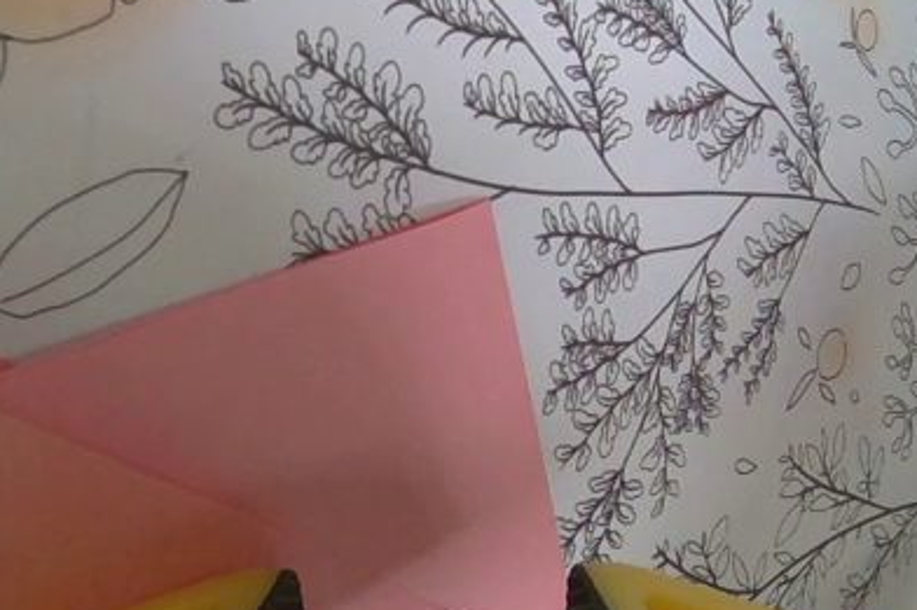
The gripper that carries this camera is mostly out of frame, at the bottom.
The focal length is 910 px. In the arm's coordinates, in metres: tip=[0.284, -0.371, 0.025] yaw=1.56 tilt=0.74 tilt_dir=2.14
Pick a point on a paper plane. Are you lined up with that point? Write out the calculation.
Paper plane: pixel (316, 386)
Where the gripper would land, going straight down: (381, 574)
Gap right in the picture ≈ -0.007 m
Gap up in the picture ≈ 0.022 m
Picture right, in the arm's axes = (cos(yaw), sin(yaw)) = (cos(1.56), sin(1.56)) = (0.011, 1.000)
Picture up, in the arm's axes = (-sin(yaw), cos(yaw)) = (-1.000, 0.011)
Move = gap right × picture right + gap up × picture up = -0.007 × (0.011, 1.000) + 0.022 × (-1.000, 0.011) = (-0.022, -0.007) m
New position = tip + move = (0.284, -0.371) + (-0.022, -0.007) = (0.262, -0.378) m
Distance to move = √((-0.022)² + (-0.007)²) = 0.023 m
Lined up (within 0.02 m)? 0.023 ≥ 0.02, so no
